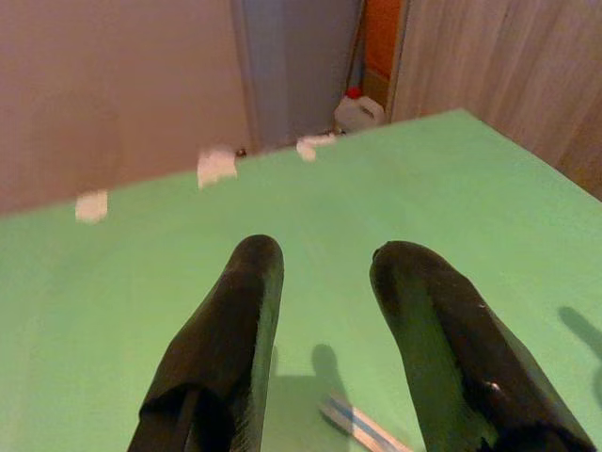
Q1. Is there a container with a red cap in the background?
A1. Yes, near the top.

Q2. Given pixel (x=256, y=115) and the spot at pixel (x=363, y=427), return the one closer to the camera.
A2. It's the spot at pixel (x=363, y=427).

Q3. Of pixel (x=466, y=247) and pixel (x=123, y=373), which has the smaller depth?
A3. Should be pixel (x=123, y=373).

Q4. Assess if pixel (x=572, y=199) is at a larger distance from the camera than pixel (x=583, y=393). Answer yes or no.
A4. yes

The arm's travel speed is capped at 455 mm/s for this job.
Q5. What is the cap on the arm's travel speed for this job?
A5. 455 mm/s

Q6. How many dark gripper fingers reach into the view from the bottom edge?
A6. There are two dark gripper fingers.

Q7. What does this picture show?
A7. Two dark gripper fingers hover over a green surface with a striped, light-coloured object lying near the bottom, pieces of whitish tape along the far edge, and a pale container with a red cap in the background.

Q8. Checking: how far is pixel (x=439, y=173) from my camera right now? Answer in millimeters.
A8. It's roughly 426 millimeters from the lens.

